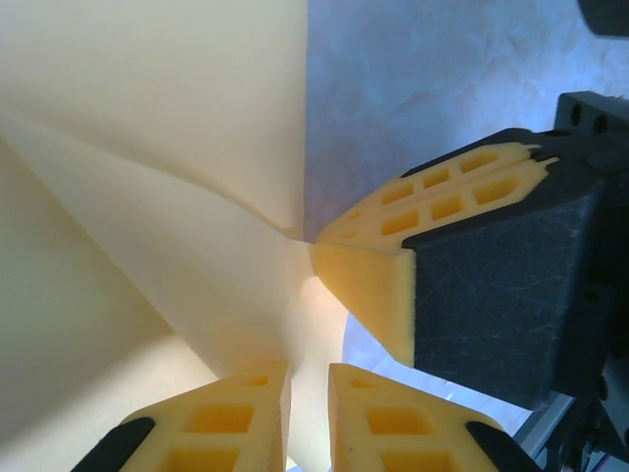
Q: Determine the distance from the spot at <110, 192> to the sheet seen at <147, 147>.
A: Approximately 0.014 metres.
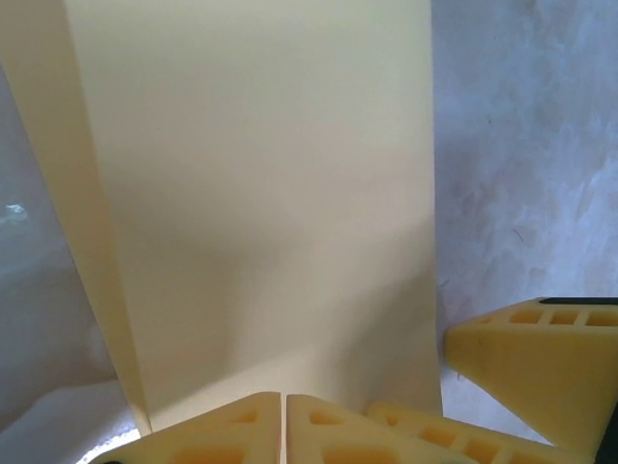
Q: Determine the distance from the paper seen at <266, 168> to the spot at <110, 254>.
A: Approximately 0.040 metres.
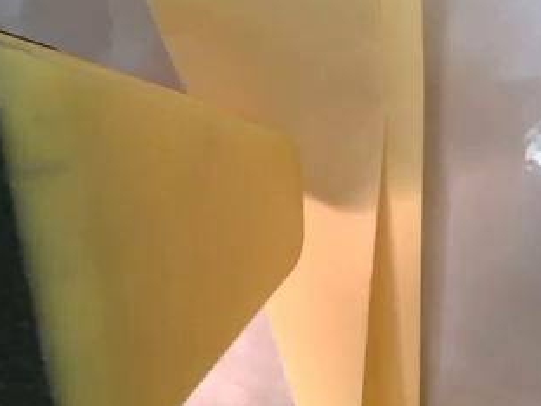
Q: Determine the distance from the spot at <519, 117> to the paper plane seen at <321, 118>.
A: Approximately 0.026 metres.
